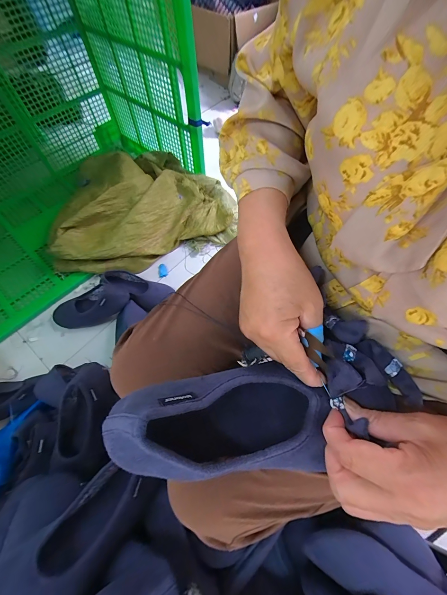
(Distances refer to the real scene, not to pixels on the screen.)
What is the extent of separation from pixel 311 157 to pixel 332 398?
209 millimetres

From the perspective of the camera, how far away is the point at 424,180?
154 millimetres

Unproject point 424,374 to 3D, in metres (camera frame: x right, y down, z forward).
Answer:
(0.194, 0.074, 0.255)

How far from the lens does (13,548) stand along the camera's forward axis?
332mm

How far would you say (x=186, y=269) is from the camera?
0.937 metres

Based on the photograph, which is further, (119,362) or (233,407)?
(119,362)

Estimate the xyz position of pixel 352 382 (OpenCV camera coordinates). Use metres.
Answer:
(0.114, 0.075, 0.234)

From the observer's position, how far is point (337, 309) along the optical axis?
278 mm

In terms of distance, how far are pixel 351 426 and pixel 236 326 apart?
0.155 m

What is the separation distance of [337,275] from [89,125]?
1.350 m

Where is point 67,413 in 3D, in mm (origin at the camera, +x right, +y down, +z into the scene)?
(-330, 245, 560)

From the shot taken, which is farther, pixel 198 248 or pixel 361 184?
pixel 198 248

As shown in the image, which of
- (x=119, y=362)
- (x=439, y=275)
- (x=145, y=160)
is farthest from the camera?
(x=145, y=160)

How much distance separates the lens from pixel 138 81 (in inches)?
37.19

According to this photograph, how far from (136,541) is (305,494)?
28.5 centimetres

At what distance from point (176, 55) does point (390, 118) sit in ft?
2.737

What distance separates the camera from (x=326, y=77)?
0.553 ft

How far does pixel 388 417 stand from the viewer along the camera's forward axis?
0.214 meters

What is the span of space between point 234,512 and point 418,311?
0.753 ft

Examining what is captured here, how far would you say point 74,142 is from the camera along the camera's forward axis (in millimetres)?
1146

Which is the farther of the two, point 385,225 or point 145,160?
point 145,160

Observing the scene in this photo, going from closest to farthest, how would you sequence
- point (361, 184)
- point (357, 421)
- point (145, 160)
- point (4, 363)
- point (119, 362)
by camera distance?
point (361, 184)
point (357, 421)
point (119, 362)
point (4, 363)
point (145, 160)

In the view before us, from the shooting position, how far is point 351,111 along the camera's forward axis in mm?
168
